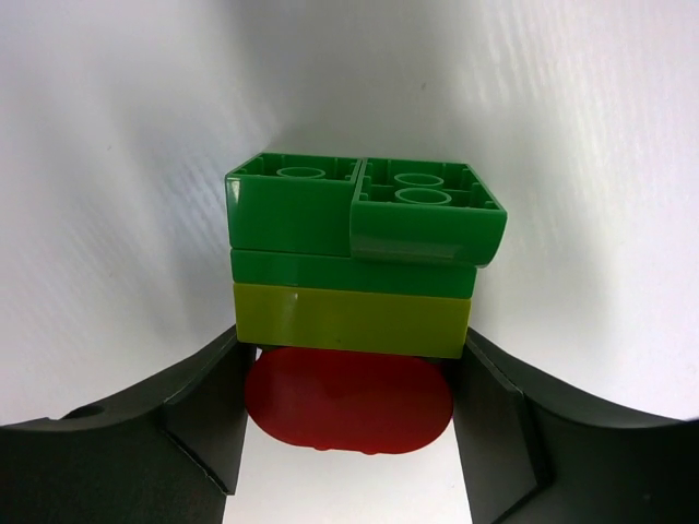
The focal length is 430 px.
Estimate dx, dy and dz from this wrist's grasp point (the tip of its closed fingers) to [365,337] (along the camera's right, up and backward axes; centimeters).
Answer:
(0.5, 0.3, 3.7)

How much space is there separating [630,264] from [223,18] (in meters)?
0.15

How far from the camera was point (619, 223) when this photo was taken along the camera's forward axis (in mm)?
138

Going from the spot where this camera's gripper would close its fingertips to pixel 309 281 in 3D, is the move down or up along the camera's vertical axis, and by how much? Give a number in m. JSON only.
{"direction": "up", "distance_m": 0.018}

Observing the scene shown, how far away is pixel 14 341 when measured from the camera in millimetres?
163

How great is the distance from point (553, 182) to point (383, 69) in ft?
0.20

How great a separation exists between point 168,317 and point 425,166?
106mm

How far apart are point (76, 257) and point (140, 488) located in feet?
0.36

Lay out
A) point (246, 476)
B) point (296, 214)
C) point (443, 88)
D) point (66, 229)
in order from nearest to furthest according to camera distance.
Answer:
point (296, 214) < point (443, 88) < point (66, 229) < point (246, 476)

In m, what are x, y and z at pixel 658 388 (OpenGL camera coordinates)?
(0.117, -0.047, -0.166)

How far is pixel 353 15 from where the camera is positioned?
116 mm

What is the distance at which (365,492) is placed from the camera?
7.64 inches

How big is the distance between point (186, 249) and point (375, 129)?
7.5cm

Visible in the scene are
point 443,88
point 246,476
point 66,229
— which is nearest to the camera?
point 443,88

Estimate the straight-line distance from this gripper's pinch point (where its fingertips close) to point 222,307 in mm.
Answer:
47

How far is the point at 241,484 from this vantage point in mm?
193

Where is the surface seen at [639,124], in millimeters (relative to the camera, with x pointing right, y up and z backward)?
(83, 42, -126)

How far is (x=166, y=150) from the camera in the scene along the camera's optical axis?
0.13 metres

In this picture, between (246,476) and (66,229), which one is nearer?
(66,229)

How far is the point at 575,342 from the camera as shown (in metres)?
0.16

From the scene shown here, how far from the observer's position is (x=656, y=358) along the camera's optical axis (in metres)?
0.16

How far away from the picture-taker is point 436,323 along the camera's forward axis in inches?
4.32

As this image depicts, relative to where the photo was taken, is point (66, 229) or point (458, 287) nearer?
point (458, 287)

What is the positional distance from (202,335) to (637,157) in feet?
0.52

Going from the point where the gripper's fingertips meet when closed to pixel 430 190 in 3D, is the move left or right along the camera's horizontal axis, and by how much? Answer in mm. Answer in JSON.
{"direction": "right", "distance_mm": 20}

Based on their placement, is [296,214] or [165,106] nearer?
[296,214]

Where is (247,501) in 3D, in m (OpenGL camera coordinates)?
(-0.051, -0.109, -0.198)
